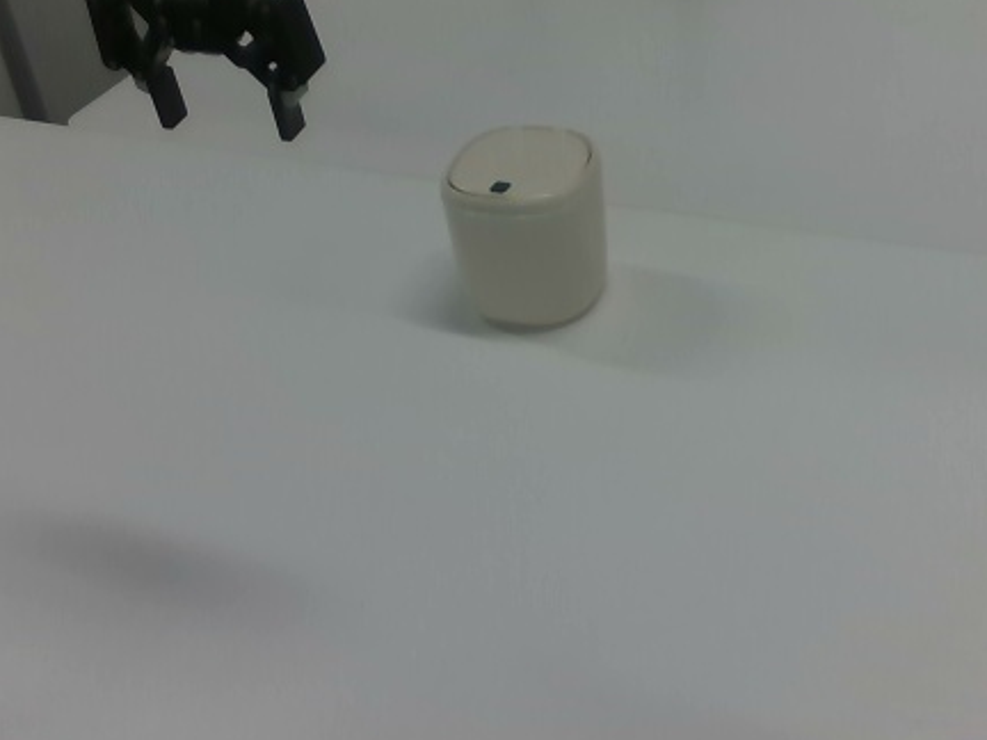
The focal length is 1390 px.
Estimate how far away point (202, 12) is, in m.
0.831
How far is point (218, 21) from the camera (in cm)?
83.4
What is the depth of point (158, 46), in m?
0.859
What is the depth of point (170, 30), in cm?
85.2
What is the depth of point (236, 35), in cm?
84.1
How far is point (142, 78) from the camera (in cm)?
88.9
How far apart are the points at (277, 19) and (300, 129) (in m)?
0.084
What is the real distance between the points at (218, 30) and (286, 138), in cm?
8.2
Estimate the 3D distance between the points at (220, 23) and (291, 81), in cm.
5.4
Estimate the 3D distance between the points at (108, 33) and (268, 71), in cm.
11.5
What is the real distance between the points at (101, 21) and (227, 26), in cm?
9.4
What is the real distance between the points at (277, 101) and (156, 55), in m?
0.082
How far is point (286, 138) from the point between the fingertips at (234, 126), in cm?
4.9
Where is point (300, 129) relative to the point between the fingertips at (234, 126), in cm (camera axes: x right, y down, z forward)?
4.7, 0.4, -2.9
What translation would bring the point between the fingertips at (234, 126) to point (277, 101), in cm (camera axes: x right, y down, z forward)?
3.5, -1.1, -4.5
